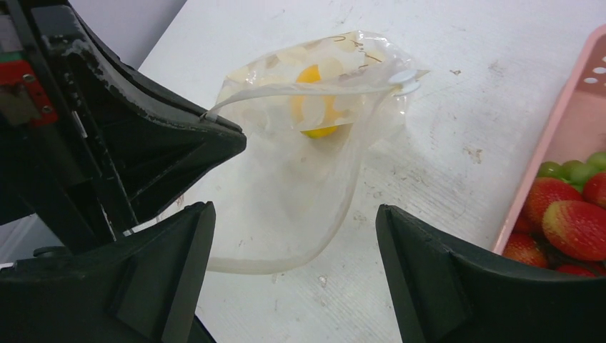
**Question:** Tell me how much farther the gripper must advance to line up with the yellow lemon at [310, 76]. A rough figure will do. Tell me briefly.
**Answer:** Still 18 centimeters.

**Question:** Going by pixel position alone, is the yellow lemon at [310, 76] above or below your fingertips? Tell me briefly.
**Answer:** The yellow lemon at [310, 76] appears above the fingertips in the 2D image.

